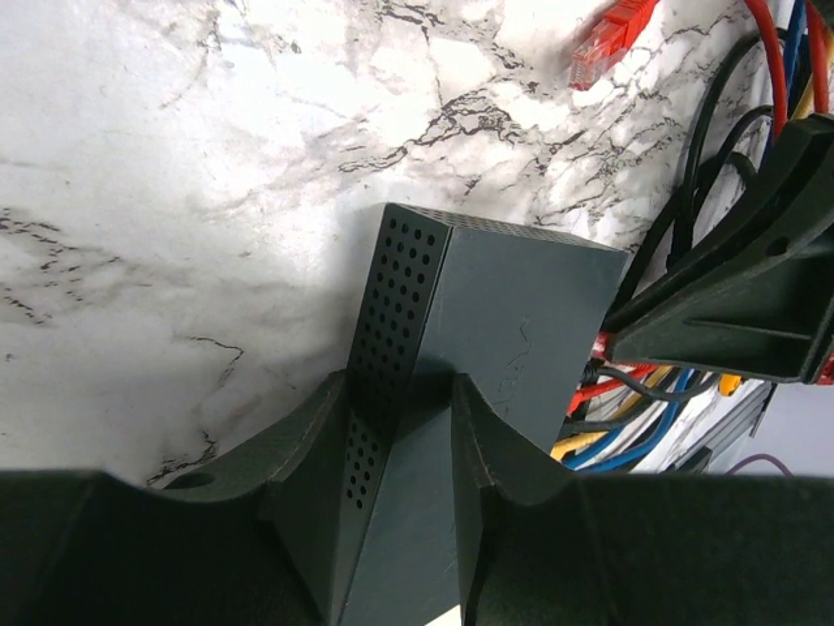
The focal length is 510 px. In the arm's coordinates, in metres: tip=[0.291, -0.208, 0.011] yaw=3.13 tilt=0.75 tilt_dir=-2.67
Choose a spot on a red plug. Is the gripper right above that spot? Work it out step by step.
Red plug: pixel (601, 61)
Where the gripper would land: (398, 384)
Error right in the picture: about 0.089 m
Error up in the picture: about 0.079 m
Picture right, in the arm's axes = (cos(yaw), sin(yaw)) = (cos(3.13), sin(3.13)) = (-1.000, 0.012)
Picture up, in the arm's axes = (-sin(yaw), cos(yaw)) = (-0.012, -1.000)
Move = error right * picture right + error up * picture up = 0.089 * (-1.000, 0.012) + 0.079 * (-0.012, -1.000) = (-0.090, -0.078) m
New position = tip + move = (0.291, -0.208) + (-0.090, -0.078) = (0.201, -0.286) m
Length of the move = sqrt((-0.090)^2 + (-0.078)^2) = 0.119 m
Lined up (within 0.02 m)? 0.119 >= 0.02, so no
